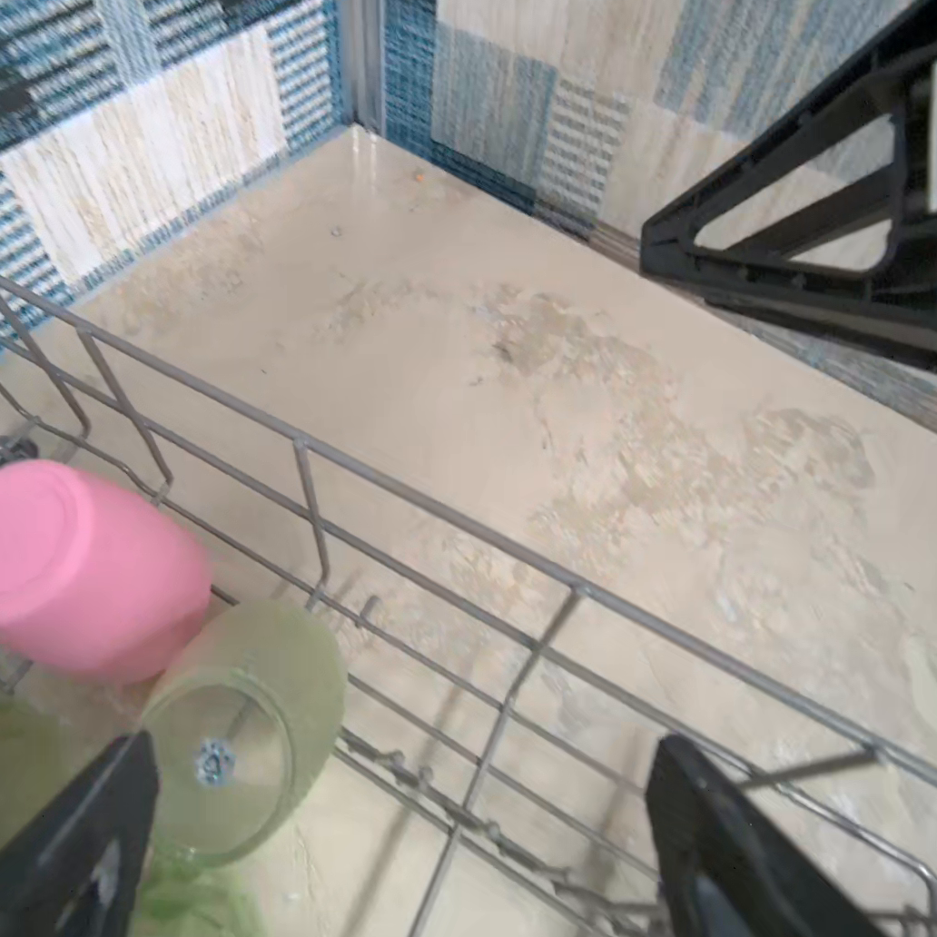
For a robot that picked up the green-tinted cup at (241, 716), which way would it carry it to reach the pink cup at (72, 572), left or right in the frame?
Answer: left
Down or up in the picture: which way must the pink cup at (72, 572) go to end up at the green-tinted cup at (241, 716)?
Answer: down
